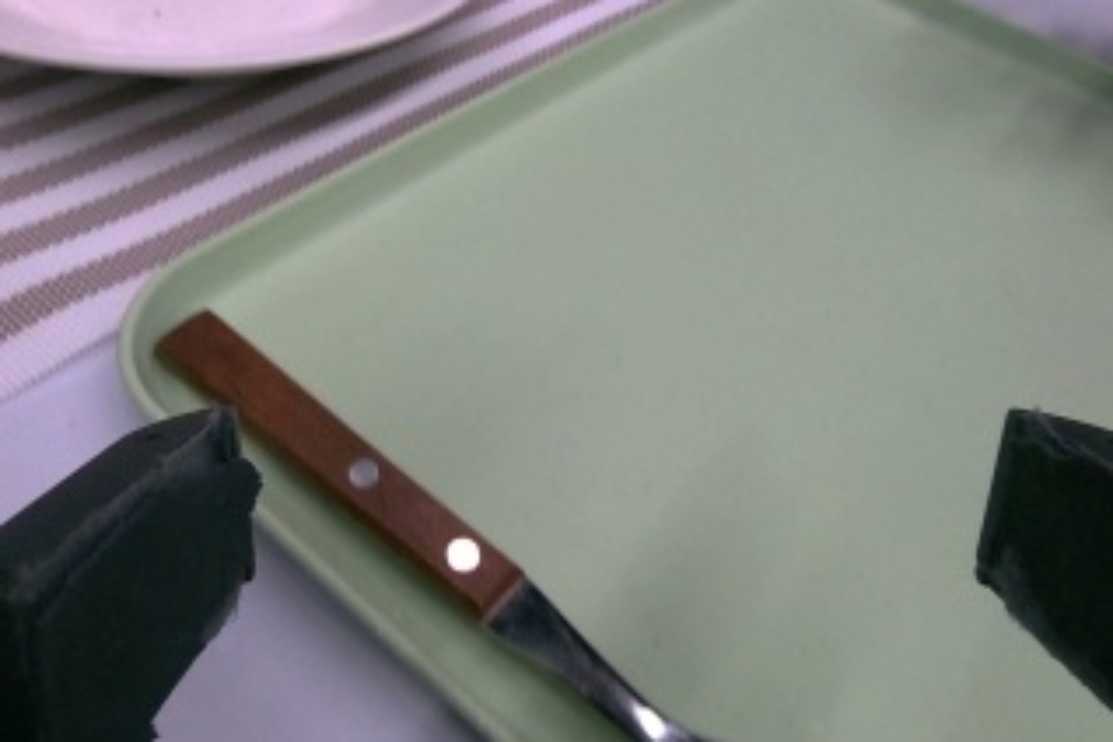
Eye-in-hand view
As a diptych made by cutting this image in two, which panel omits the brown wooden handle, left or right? right
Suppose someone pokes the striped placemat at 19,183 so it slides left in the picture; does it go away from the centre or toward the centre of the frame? away from the centre
